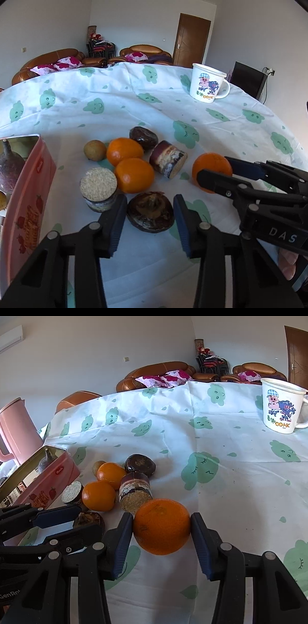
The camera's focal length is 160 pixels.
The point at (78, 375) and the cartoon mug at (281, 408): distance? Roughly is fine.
approx. 2714 millimetres
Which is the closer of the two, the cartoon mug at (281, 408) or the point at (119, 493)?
the point at (119, 493)
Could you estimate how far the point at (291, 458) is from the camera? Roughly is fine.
approx. 165 millimetres
